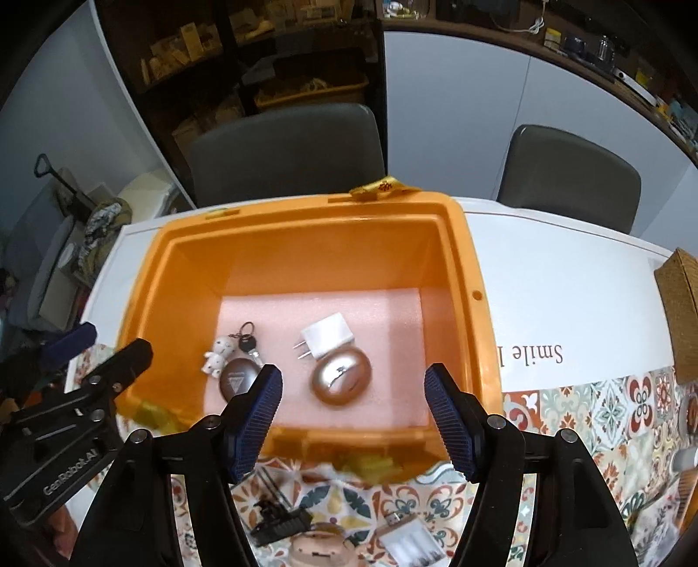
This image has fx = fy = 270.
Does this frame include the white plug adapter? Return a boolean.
true
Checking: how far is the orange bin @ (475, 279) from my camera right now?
Around 16 cm.
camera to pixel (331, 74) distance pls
Looks like 71 cm.
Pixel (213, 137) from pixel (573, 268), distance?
Looks like 67 cm.
